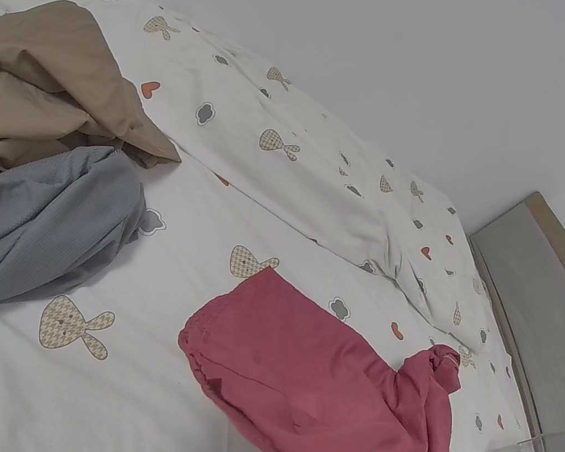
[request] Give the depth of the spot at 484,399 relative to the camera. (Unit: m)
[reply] 0.526 metres
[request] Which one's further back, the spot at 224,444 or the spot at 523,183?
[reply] The spot at 523,183
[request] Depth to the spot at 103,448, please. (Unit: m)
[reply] 0.199 metres
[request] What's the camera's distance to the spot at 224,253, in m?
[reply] 0.433 metres
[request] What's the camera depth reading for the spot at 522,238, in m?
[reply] 0.981 metres
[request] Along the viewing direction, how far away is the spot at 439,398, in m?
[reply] 0.335 metres
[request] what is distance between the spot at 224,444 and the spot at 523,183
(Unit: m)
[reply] 1.442 metres
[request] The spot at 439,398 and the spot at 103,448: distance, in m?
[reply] 0.441 metres
